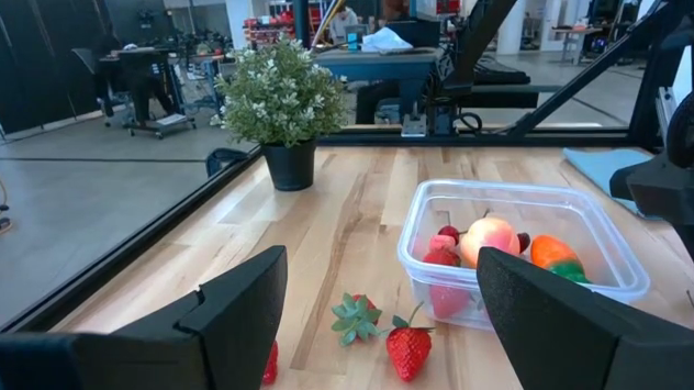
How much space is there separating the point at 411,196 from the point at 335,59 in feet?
2.679

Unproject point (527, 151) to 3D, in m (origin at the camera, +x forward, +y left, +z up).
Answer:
(0.637, -0.327, 0.079)

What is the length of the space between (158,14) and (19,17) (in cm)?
118.4

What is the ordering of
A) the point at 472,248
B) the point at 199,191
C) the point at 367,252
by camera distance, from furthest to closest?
the point at 199,191 → the point at 367,252 → the point at 472,248

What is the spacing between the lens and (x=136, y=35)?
12.636 feet

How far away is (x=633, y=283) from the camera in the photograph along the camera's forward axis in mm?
240

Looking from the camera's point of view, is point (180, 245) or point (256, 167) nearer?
point (180, 245)

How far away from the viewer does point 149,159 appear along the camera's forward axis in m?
3.066

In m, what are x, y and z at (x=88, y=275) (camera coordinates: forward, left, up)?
(0.362, 0.265, -0.082)

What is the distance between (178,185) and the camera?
8.478ft

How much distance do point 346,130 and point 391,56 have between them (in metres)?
0.543

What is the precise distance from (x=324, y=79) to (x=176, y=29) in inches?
167.66

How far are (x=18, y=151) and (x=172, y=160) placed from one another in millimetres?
1793

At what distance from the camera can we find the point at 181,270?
384 mm

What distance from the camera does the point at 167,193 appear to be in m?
2.465

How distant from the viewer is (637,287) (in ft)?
0.759

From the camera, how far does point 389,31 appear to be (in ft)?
4.498

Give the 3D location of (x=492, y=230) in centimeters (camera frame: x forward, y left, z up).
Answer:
(30.8, -12.7, -3.1)

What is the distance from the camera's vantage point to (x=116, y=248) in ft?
1.322

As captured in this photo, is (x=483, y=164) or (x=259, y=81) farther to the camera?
(x=483, y=164)

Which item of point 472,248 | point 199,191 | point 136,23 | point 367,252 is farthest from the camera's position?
point 136,23

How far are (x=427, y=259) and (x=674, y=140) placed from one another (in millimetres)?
192
